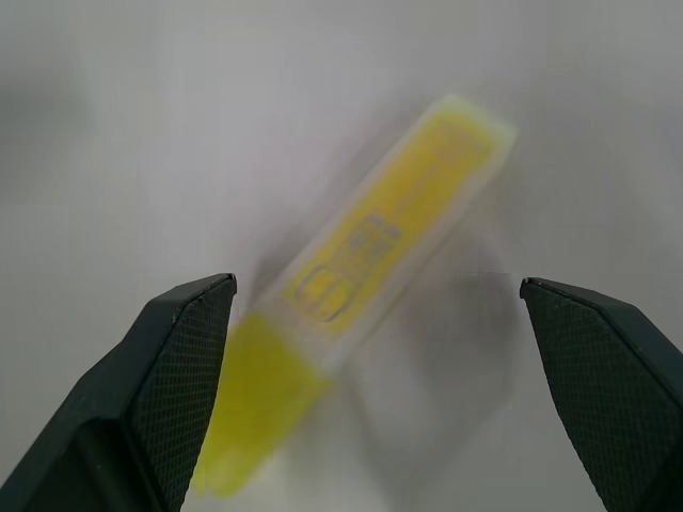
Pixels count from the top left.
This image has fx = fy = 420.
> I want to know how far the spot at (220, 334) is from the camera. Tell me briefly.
That's 0.088 metres.
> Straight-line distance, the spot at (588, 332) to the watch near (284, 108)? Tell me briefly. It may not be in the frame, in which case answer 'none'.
none
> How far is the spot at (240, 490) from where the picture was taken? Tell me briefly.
About 0.095 metres from the camera.
